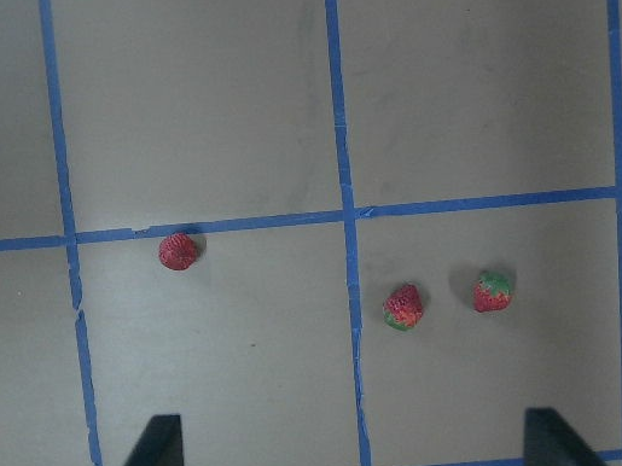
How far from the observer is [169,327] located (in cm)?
49.7

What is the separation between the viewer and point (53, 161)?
1.575 feet

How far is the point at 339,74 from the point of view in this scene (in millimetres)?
474

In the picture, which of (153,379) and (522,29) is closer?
(522,29)

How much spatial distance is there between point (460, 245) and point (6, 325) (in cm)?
40.6

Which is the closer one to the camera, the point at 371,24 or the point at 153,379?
the point at 371,24

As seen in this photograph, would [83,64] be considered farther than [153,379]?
No

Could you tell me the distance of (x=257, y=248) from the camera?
1.608 feet

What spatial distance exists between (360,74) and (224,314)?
0.24 m

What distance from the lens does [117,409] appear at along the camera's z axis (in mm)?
505

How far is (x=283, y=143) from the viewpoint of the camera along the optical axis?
1.575 feet

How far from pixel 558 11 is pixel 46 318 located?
1.688ft

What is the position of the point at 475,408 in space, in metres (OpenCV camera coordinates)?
(0.148, 0.158, 0.507)

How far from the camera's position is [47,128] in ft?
1.56

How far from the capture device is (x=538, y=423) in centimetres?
13.8

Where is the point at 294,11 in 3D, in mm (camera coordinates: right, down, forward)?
(-14, -186, 468)

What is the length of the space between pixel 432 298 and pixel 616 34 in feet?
0.90

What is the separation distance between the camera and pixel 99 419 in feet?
1.66

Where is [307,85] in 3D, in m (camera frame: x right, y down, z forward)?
(-0.003, -0.126, 0.475)

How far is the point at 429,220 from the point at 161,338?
0.847ft

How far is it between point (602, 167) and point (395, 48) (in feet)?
0.67
